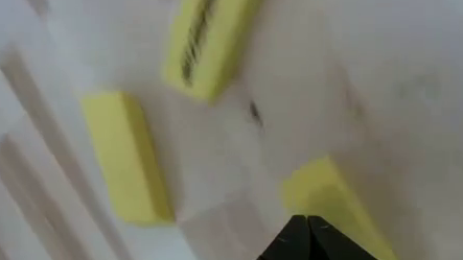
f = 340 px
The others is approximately 2.3 cm in width.
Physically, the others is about 5.4 cm in length.
